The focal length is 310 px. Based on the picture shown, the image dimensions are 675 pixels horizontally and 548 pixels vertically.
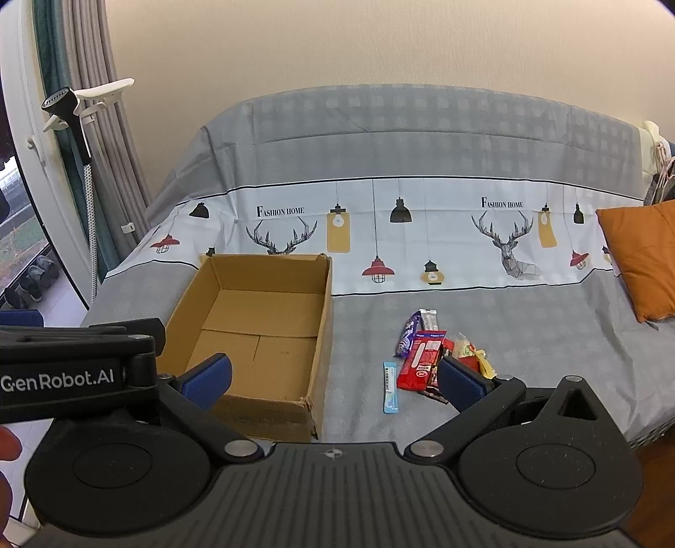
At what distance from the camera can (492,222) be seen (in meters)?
0.782

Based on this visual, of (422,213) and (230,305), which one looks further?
(422,213)

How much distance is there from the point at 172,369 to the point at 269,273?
0.972 ft

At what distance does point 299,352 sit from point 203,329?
226 mm

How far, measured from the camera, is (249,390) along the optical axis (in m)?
0.534

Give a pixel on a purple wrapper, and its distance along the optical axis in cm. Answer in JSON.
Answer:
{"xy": [407, 335], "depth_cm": 61.2}

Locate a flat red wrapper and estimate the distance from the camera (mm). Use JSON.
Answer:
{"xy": [422, 361], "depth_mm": 562}

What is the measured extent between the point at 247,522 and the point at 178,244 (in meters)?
0.740

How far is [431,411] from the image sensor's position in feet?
1.640

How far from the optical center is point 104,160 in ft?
2.387

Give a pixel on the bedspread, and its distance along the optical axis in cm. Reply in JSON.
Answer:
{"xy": [527, 337], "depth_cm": 59.2}

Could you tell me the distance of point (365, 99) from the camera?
74.1cm

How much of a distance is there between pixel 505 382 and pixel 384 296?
652 millimetres

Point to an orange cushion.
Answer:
(641, 257)

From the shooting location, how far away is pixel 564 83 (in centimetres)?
67.0

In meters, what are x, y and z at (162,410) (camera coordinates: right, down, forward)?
(-0.047, 0.034, 0.071)

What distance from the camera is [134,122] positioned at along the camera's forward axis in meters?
0.907

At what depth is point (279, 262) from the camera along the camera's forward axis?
0.666 meters

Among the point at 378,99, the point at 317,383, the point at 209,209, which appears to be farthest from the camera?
the point at 209,209

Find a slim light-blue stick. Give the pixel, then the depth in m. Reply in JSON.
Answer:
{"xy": [390, 388], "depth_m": 0.546}

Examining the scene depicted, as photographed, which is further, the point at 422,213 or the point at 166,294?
the point at 422,213

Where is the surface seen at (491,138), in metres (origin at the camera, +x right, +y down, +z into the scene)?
(0.428, -0.403, 0.734)
